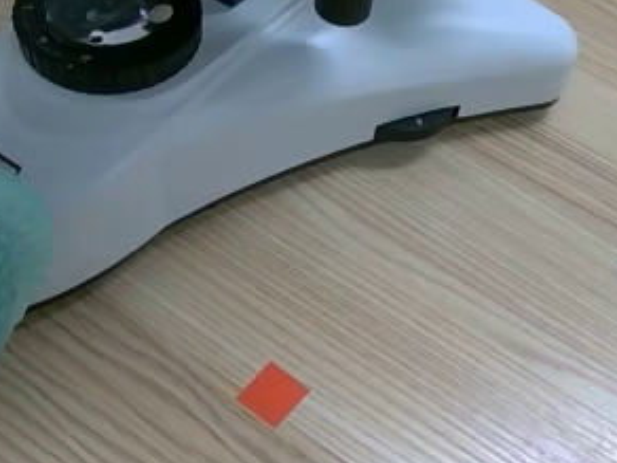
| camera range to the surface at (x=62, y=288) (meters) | 0.314 |
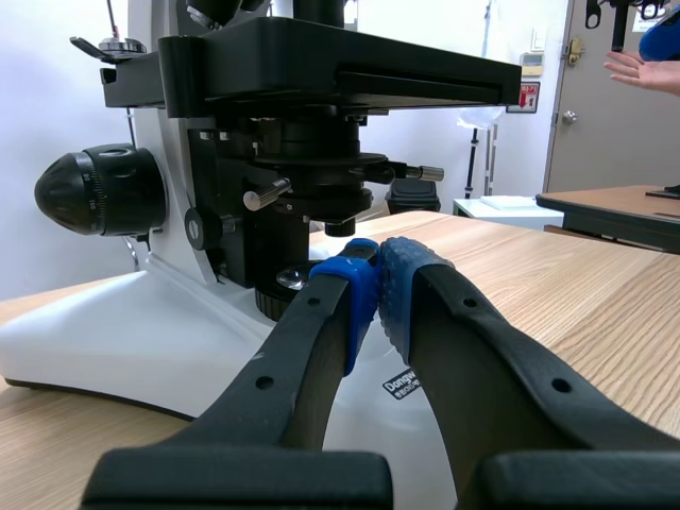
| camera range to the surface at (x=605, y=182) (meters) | 2.696 |
